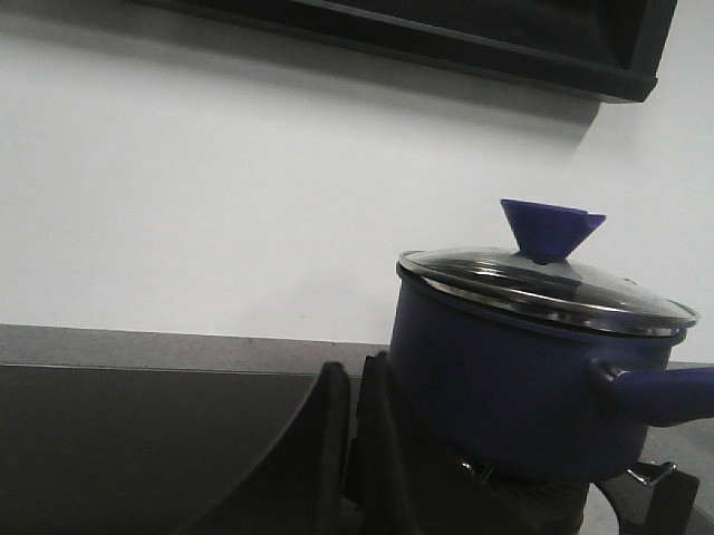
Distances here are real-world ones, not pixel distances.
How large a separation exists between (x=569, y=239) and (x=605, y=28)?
0.36 meters

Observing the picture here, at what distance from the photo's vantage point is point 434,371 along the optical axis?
303mm

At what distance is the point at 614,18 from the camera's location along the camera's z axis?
0.57 meters

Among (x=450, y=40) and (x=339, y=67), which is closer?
(x=450, y=40)

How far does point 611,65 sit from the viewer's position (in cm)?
55.9

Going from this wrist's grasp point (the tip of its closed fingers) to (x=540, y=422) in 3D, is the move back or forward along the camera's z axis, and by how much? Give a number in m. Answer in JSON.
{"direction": "forward", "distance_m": 0.153}

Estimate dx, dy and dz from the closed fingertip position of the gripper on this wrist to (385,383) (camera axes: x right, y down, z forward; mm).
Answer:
(5, -8, -16)

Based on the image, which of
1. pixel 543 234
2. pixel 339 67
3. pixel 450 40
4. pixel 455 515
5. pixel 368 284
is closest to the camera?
pixel 455 515

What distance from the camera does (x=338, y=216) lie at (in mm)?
578

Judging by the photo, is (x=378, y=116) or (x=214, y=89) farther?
(x=378, y=116)

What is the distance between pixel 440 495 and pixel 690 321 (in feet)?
0.93

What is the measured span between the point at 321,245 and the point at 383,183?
9.3 centimetres

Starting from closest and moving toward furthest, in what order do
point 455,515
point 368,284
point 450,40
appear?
1. point 455,515
2. point 450,40
3. point 368,284

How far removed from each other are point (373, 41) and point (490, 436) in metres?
0.35

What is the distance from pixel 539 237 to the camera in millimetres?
314

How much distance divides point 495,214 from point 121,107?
401 millimetres

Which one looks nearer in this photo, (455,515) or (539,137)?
(455,515)

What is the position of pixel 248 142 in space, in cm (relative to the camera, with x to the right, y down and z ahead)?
(-10.7, -10.1, 53.8)

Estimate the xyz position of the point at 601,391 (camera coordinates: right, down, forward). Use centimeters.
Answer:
(11.4, 6.8, 25.9)

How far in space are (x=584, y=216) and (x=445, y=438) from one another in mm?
142

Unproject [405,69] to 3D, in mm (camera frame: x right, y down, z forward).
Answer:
(49, -180, 564)

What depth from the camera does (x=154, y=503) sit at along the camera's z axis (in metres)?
0.32

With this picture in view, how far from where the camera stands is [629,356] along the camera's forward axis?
0.858ft

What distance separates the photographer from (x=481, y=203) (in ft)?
2.02

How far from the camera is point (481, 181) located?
61.2 cm

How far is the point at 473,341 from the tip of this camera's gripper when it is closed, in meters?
0.18

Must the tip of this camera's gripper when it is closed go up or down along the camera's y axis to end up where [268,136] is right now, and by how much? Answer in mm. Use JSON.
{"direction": "up", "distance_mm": 140}
